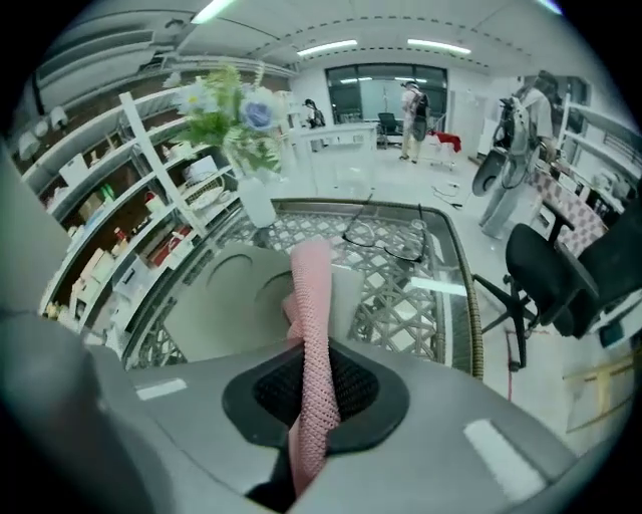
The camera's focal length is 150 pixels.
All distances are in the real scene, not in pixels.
**Between the spot at pixel (398, 164) and the spot at pixel (450, 177), what's the distance? No need to be exact. Reply in plain English.**
The distance from the spot at pixel (398, 164) to the spot at pixel (450, 177) is 1.0 m.

**Farther one, the spot at pixel (228, 170) or the spot at pixel (402, 198)? Reply in plain English.**
Comparing the spot at pixel (228, 170) with the spot at pixel (402, 198), the object at greater depth is the spot at pixel (228, 170).

**I need to know which is nearer the camera, the spot at pixel (450, 177) or the spot at pixel (288, 152). Reply in plain English.**
The spot at pixel (450, 177) and the spot at pixel (288, 152) differ in depth, and the closer of them is the spot at pixel (450, 177).

**the depth at the spot at pixel (398, 164)? No need to be exact. Reply in plain English.**
From the lens, the spot at pixel (398, 164) is about 2.4 m away.

